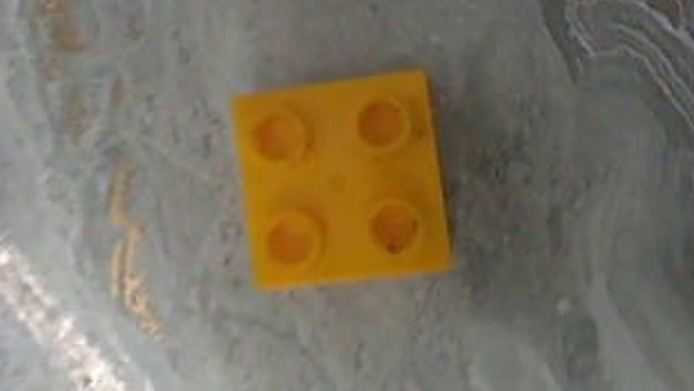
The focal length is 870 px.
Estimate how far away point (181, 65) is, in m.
0.161
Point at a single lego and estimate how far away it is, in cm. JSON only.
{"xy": [342, 177], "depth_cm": 13.7}
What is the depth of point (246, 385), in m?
0.158
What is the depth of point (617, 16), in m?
0.150
